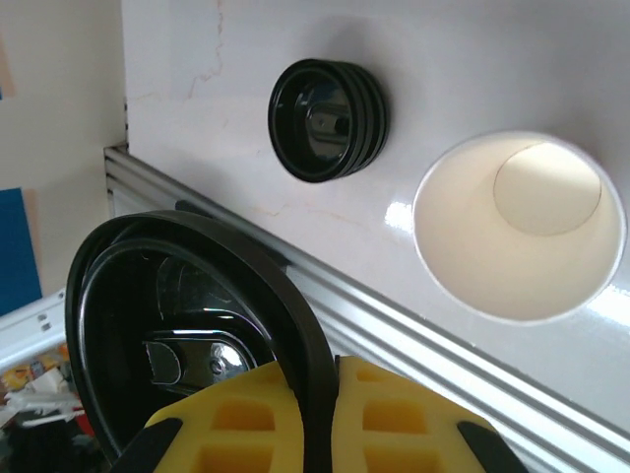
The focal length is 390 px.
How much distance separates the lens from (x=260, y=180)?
42.1cm

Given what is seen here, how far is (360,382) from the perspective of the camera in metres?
0.08

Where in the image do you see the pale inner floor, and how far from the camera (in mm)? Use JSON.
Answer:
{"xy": [547, 188], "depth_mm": 247}

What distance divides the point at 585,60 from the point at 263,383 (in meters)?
0.26

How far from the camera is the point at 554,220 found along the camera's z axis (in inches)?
9.78

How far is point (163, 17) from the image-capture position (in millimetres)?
450

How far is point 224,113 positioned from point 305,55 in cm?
12.8

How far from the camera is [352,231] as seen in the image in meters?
0.36

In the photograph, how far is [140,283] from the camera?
0.11m

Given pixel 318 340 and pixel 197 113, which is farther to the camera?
pixel 197 113

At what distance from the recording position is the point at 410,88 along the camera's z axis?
290 mm

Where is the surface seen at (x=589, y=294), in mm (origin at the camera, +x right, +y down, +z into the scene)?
(115, 24, 159)

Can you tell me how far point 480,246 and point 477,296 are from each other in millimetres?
45

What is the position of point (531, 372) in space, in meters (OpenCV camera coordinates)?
(0.165, 0.103, 0.290)

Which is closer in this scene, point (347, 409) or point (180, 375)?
point (347, 409)

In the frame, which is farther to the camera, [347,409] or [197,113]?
[197,113]

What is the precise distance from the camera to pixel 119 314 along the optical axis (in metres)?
0.11
